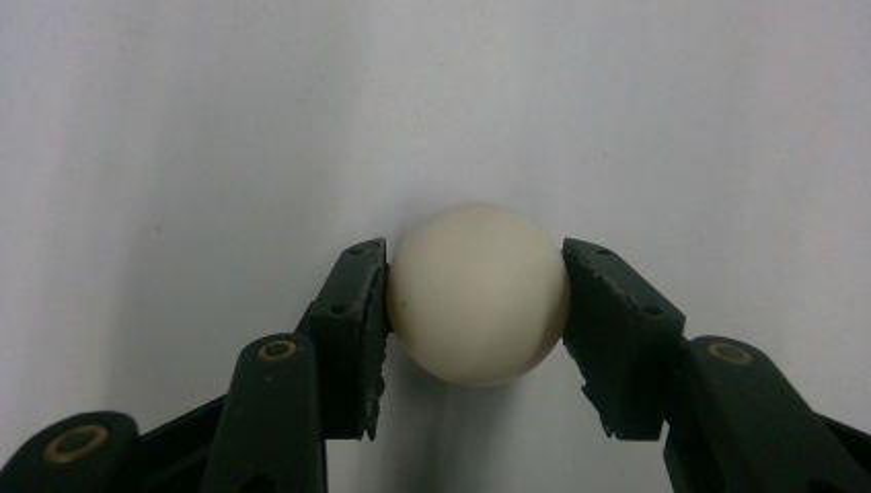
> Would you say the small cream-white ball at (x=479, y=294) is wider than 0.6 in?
Yes
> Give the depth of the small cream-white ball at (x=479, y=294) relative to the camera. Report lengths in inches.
Around 2.9 in
